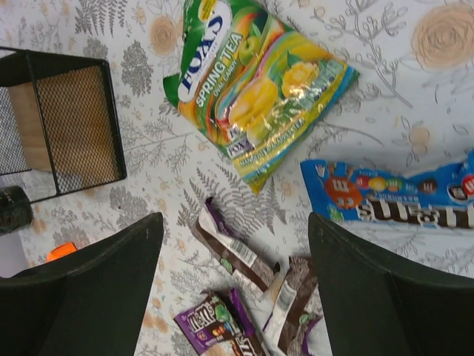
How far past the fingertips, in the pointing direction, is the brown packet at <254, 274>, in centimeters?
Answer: Roughly 4.0 centimeters.
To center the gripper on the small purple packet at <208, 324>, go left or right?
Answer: Left.
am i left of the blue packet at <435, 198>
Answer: Yes.
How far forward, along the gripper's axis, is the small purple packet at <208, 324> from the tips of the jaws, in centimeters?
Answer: Roughly 1.3 centimeters.
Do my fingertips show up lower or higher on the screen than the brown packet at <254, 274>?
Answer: Higher.
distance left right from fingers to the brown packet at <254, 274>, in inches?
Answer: 0.8 inches to the right.
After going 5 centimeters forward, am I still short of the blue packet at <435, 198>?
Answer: No.
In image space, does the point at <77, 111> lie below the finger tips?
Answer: No.
